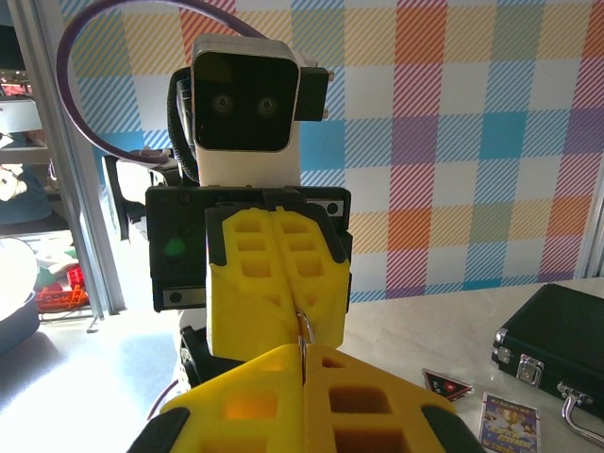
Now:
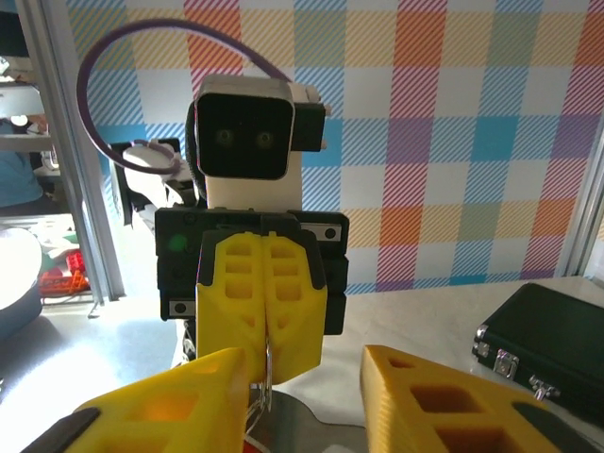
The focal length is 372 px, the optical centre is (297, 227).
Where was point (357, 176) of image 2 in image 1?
[361, 178]
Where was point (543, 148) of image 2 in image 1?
[554, 144]
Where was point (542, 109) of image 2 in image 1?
[551, 104]
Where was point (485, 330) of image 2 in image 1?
[505, 334]
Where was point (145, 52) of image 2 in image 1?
[142, 58]
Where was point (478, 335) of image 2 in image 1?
[498, 340]
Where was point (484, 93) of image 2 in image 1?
[490, 89]
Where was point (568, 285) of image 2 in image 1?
[590, 286]
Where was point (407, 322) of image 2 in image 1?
[420, 329]
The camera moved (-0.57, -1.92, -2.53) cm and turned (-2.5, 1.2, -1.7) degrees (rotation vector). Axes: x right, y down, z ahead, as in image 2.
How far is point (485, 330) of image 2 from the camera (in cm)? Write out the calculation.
Match in image 1: (505, 334)
Lens distortion: small
Corrected for the turn = (505, 334) rotated by (2.5, -1.2, 1.7) degrees = (490, 321)
Parallax in y = 321 - 330 = -9 px, too small to triangulate
Depth ≈ 53.8 cm
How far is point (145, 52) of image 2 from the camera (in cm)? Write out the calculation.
Match in image 1: (142, 58)
Lens distortion: small
Corrected for the turn = (142, 58) rotated by (2.5, -1.2, 1.7) degrees = (135, 32)
Parallax in y = 32 - 52 = -20 px
Pixels from centre = 32 - 227 = -195 px
Depth = (focal length · move down - pixels from centre · move ahead) / parallax = (372 · (-1.92) - (-195) · (-2.53)) / (-20) = (-714.24 - 493.35) / (-20) = -1207.59 / (-20) = 60.4 cm
